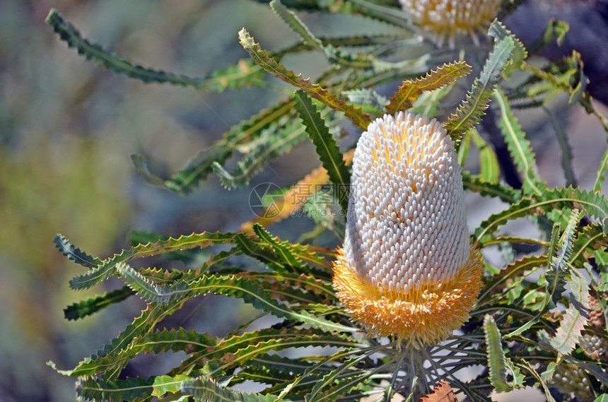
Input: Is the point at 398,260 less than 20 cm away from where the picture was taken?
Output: No
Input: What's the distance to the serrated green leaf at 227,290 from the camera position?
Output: Around 46.1 cm
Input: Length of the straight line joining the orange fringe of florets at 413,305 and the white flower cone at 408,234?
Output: Around 3.5 cm
